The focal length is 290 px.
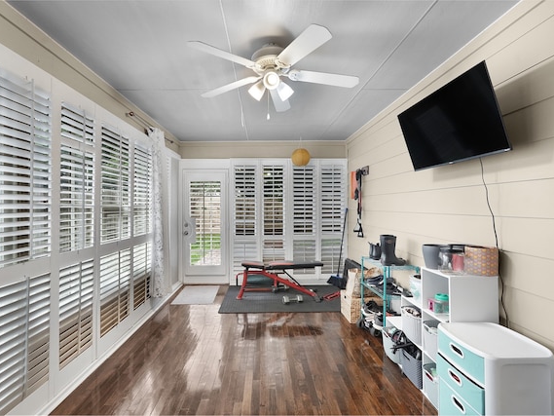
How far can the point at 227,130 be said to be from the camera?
4323mm

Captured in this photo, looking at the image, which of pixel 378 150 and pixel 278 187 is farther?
pixel 278 187

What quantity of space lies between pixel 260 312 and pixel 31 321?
97.5 inches

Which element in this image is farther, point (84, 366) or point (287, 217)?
point (287, 217)

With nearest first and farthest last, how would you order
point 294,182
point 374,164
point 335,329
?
1. point 335,329
2. point 374,164
3. point 294,182

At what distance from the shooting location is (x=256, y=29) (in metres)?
1.90

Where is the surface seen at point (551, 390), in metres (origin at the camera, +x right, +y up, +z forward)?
(1.35, -0.90, 1.46)

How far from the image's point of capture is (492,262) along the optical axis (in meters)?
1.87

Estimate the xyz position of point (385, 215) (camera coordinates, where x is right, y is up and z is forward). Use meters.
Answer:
(1.36, -0.10, 3.67)

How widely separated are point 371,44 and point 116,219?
107 inches

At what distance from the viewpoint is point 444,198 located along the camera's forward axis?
2469mm

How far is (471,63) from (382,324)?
7.83 ft

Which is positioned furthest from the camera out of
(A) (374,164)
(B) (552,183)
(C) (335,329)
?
(A) (374,164)

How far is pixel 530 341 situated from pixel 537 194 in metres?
0.81

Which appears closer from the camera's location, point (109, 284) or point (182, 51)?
point (182, 51)

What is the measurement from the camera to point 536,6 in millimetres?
1648

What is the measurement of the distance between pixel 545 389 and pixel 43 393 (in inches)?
115

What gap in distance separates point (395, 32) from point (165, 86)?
6.73 feet

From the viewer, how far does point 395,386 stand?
2.27 meters

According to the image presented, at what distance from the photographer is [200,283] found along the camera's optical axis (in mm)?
5064

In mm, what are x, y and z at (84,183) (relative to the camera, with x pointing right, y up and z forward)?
(-1559, 197, 2277)

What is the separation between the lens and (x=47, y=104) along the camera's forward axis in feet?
6.17

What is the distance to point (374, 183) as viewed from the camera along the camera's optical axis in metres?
3.98
